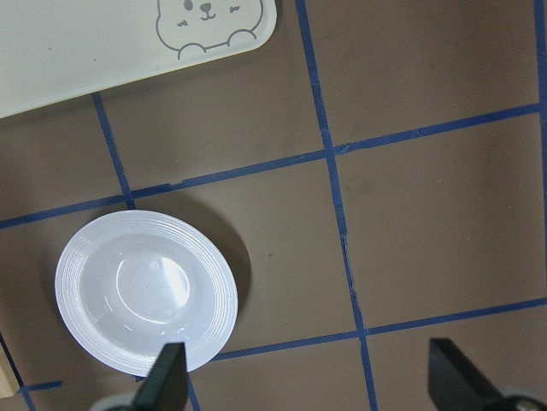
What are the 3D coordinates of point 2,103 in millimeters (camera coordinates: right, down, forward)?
(-313, -117, 453)

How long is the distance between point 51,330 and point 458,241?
54.1 centimetres

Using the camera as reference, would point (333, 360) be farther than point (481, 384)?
Yes

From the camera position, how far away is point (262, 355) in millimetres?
533

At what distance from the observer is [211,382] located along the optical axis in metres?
0.549

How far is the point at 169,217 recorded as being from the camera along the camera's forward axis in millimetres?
451

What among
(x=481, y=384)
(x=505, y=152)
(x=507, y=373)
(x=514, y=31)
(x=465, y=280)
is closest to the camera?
(x=481, y=384)

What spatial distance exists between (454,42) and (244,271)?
0.351m

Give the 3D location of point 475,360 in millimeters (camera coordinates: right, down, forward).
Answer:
(263, 202, 520)

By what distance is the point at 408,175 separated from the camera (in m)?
0.458

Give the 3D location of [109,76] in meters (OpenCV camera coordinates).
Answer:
(-0.183, -0.143, 0.440)

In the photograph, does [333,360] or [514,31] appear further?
[333,360]

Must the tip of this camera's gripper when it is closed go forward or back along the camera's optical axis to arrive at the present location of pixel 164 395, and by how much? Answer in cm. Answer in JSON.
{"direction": "back", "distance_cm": 4.1}

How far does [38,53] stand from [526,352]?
69.3 cm

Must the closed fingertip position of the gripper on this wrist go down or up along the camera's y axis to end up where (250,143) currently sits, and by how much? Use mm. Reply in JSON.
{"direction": "up", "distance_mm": 129}

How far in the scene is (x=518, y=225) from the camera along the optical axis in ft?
1.535

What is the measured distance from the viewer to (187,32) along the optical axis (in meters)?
0.425

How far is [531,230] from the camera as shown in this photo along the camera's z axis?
46.9 cm

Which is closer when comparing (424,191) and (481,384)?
(481,384)

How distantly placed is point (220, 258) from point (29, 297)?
278mm

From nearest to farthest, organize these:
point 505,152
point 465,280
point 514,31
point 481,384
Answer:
point 481,384 → point 514,31 → point 505,152 → point 465,280

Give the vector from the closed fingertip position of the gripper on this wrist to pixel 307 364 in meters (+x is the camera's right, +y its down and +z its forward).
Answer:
(0.031, 0.155, 0.373)

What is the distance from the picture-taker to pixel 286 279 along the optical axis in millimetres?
500

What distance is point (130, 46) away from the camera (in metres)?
0.431

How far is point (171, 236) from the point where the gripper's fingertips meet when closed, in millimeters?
327

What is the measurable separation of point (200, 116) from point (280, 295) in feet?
0.790

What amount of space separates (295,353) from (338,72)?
0.357m
